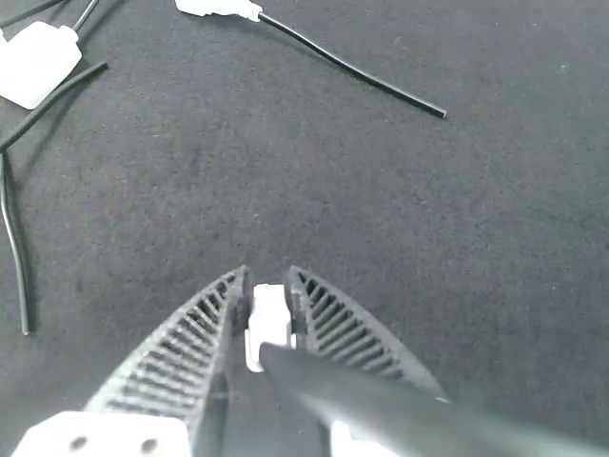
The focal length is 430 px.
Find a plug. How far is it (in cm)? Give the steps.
Position in the image: (43, 52)
Opposite edges: (40, 22), (40, 102)
Apparent span = 102 − 22 = 80 px
Real span ≈ 4.7 cm
Distance from the camera = focal length × real span / apparent span = 430 × 4.7 / 80 = 25.3 cm
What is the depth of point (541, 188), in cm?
22.9
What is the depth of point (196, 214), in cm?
22.5
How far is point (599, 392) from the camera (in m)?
0.189
